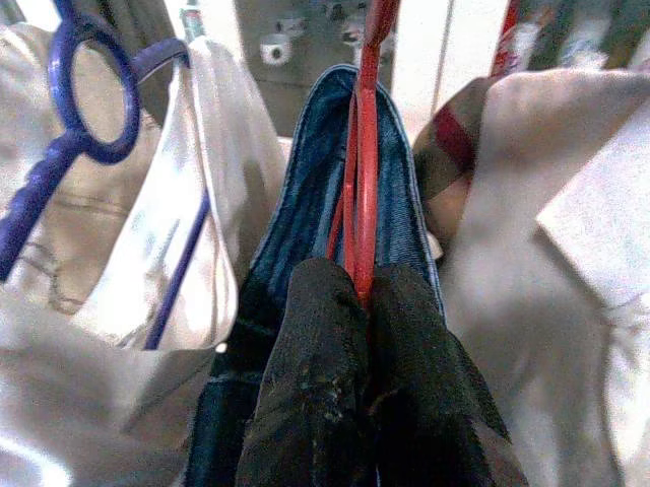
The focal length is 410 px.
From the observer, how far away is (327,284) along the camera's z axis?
7.7 centimetres

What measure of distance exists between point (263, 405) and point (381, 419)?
0.018 m

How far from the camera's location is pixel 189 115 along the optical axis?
242 mm

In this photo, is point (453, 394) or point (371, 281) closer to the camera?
point (453, 394)

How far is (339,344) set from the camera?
0.210ft

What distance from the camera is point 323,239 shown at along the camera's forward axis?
0.235 m

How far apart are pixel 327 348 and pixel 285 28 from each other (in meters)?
0.677

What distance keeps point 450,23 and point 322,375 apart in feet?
1.651

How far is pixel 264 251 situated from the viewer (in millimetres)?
236

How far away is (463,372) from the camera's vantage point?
6.4 centimetres

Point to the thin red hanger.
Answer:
(360,152)

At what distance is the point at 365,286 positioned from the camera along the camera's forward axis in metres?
0.085

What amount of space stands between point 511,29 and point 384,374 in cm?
55.5

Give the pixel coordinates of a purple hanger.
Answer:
(77, 132)

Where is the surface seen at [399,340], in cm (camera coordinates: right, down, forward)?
(1.2, 1.7, 6.8)

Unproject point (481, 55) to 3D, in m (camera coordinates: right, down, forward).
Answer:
(0.191, -0.226, 0.502)

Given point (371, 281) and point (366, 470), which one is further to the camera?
point (371, 281)

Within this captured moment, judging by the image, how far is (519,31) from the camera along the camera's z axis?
49.9 centimetres

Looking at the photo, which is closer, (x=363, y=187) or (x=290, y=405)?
(x=290, y=405)
